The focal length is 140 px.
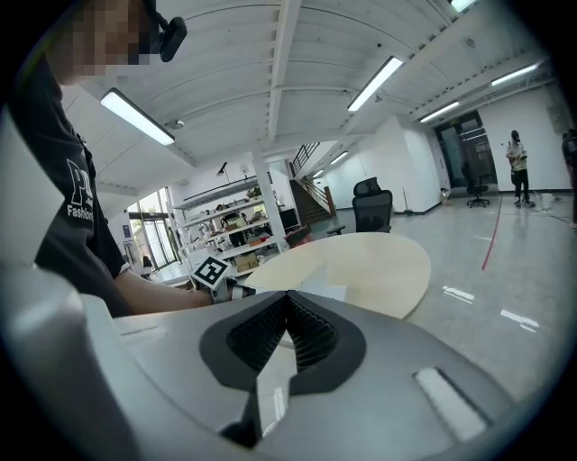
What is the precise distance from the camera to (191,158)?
245.2cm

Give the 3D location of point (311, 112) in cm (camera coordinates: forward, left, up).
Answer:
(225.8, -42.9, 231.9)

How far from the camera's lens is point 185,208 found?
2.597m

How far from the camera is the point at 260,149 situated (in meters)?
2.821

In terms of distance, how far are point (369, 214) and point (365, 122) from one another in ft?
10.849

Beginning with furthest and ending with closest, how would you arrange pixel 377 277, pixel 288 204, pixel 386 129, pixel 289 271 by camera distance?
pixel 288 204 → pixel 386 129 → pixel 289 271 → pixel 377 277

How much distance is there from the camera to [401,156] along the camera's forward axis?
2813 millimetres

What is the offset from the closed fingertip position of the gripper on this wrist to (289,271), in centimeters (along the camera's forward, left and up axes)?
(63.6, -0.5, -19.7)

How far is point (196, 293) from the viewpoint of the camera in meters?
0.229

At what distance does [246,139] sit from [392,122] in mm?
3842

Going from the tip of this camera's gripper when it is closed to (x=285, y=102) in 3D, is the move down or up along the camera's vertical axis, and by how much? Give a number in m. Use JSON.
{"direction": "up", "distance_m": 2.175}

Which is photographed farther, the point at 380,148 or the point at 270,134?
the point at 380,148

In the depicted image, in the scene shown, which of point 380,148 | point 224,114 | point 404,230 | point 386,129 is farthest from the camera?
point 380,148

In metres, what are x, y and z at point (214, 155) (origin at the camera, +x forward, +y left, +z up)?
(2.661, 1.727, 1.629)

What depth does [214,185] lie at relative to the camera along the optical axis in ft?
19.471

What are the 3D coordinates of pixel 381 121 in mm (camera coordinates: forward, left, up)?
(2829, -2577, 2983)

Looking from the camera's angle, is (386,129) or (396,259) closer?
(396,259)

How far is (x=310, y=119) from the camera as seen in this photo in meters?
2.510

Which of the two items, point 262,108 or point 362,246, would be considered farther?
point 262,108

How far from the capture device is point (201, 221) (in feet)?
8.111

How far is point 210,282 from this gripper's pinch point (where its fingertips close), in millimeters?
200

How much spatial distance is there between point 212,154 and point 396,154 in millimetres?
4724

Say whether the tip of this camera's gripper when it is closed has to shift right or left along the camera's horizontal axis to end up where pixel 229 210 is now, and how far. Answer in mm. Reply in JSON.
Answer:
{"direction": "left", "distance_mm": 1164}

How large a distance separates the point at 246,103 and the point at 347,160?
14.725 feet

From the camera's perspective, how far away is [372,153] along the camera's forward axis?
3689 millimetres

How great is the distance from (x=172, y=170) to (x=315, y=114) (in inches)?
137.30

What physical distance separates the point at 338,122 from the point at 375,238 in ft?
11.152
